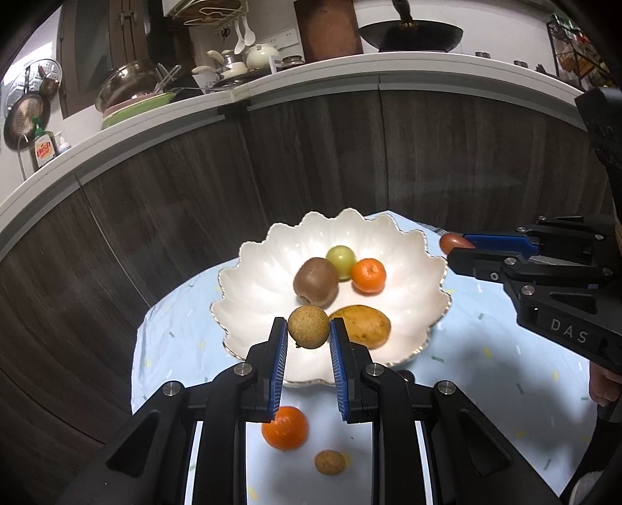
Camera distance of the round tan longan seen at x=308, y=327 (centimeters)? Estimated at 11.4 centimeters.
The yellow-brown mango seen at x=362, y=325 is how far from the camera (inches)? The yellow-brown mango seen at x=362, y=325 sits about 9.6 inches away.
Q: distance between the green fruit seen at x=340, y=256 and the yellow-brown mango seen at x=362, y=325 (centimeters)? Roughly 11.4 centimeters.
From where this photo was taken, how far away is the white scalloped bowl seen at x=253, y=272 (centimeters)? About 34.5 centimeters.
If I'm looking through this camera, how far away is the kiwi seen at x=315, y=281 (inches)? 11.5 inches, roughly.
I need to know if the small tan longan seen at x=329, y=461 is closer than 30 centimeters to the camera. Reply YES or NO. YES
